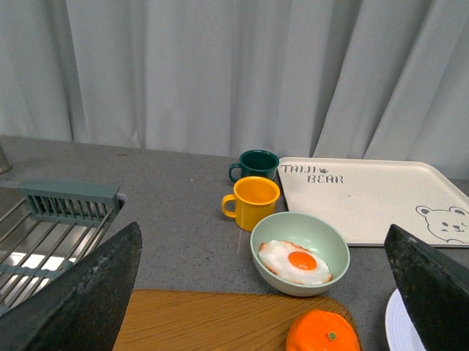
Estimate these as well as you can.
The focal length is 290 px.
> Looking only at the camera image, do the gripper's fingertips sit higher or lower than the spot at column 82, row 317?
Higher
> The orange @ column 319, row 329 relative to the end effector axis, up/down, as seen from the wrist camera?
Down 0.206 meters
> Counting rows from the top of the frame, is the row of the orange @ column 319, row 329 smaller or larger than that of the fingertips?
Larger
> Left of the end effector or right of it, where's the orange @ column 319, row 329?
Right
